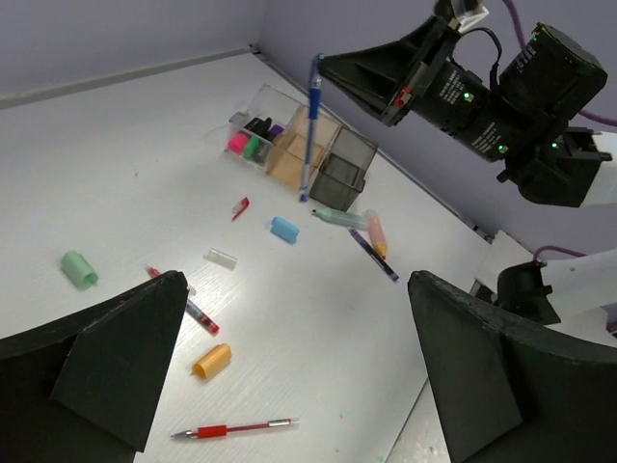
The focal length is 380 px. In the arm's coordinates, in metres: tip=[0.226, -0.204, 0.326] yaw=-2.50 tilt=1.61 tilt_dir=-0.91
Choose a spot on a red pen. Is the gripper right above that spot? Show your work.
Red pen: pixel (210, 431)
Where the gripper would land: (197, 451)
Gap right in the picture: about 0.009 m
Gap up in the picture: about 0.017 m
Picture right, in the arm's axes = (cos(yaw), sin(yaw)) = (cos(-2.50), sin(-2.50)) = (-0.801, -0.598)
Picture up, in the arm's axes = (-sin(yaw), cos(yaw)) = (0.598, -0.801)
Move = gap right * picture right + gap up * picture up = 0.009 * (-0.801, -0.598) + 0.017 * (0.598, -0.801) = (0.003, -0.019) m
New position = tip + move = (0.226, -0.204) + (0.003, -0.019) = (0.229, -0.223) m
Length of the move = sqrt(0.003^2 + (-0.019)^2) = 0.019 m
Lined up (within 0.02 m)? 0.019 < 0.02, so yes
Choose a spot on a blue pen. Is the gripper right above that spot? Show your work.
Blue pen: pixel (315, 79)
Where the gripper would land: (197, 451)
Gap right in the picture: about 0.033 m
Gap up in the picture: about 0.301 m
Picture right, in the arm's axes = (cos(yaw), sin(yaw)) = (cos(-2.50), sin(-2.50)) = (-0.801, -0.598)
Picture up, in the arm's axes = (-sin(yaw), cos(yaw)) = (0.598, -0.801)
Move = gap right * picture right + gap up * picture up = 0.033 * (-0.801, -0.598) + 0.301 * (0.598, -0.801) = (0.154, -0.261) m
New position = tip + move = (0.226, -0.204) + (0.154, -0.261) = (0.380, -0.465) m
Length of the move = sqrt(0.154^2 + (-0.261)^2) = 0.303 m
Lined up (within 0.02 m)? 0.303 >= 0.02, so no
